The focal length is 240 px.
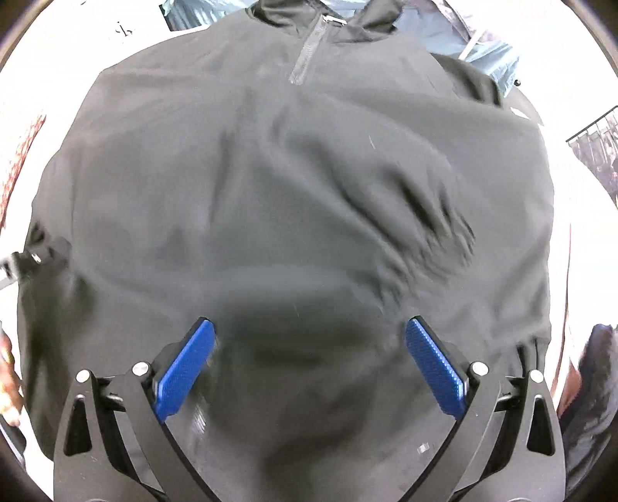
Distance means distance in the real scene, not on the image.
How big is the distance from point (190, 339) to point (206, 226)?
7.2cm

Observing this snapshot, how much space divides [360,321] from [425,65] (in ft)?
0.75

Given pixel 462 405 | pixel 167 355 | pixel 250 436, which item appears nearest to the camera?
pixel 462 405

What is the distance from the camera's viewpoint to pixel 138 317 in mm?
125

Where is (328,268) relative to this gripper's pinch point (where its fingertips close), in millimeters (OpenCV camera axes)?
(10, -26, 1)

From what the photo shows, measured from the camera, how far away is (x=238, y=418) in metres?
0.12

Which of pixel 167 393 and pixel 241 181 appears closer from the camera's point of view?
pixel 167 393

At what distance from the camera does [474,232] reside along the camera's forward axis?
122 millimetres

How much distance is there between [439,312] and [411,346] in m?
0.03

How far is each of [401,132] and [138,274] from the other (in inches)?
7.87

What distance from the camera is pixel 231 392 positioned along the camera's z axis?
12.0cm

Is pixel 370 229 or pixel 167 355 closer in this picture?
pixel 167 355

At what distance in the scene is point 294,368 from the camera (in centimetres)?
12.3

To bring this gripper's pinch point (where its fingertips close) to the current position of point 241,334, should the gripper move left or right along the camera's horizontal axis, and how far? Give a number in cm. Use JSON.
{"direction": "left", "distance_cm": 3.9}

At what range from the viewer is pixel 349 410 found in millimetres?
118

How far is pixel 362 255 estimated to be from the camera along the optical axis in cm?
12.8

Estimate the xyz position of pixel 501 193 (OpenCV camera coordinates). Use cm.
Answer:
(14.1, -4.1, 12.6)

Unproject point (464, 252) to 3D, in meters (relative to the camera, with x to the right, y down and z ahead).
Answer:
(0.094, 0.001, 0.120)

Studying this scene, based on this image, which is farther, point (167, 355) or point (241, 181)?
point (241, 181)

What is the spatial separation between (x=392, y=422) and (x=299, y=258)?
0.12 m

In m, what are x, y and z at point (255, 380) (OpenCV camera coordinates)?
(-0.031, 0.077, 0.122)

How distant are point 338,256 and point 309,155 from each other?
0.209 ft

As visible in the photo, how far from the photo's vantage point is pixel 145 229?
134mm

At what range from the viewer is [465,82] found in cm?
15.2

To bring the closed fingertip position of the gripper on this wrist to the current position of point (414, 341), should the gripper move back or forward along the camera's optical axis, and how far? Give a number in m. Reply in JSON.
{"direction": "back", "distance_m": 0.031}

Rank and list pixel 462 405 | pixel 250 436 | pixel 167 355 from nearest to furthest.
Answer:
pixel 462 405
pixel 167 355
pixel 250 436

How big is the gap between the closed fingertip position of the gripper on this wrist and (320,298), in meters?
0.01
